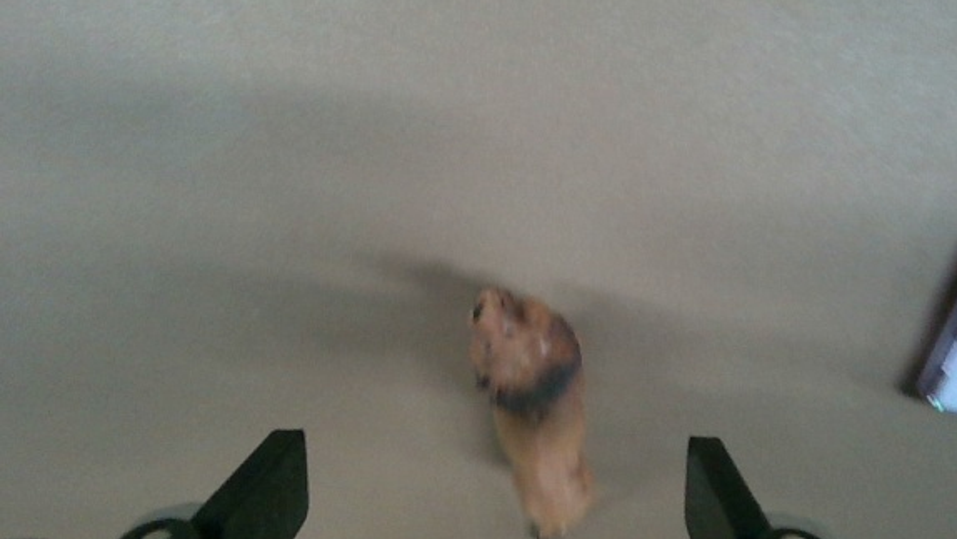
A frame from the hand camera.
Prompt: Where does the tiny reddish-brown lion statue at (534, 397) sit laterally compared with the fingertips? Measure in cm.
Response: right 0.9 centimeters

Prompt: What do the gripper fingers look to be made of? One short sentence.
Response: They look like dark plastic or rubber.

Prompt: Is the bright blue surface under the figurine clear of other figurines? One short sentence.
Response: The surface is a greyish beige, not bright blue, and no other figurines are in view.

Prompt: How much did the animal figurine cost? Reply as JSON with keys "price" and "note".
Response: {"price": null, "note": "can't tell the price from a photo"}

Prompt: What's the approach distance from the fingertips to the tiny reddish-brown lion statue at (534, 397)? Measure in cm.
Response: about 2.3 centimeters

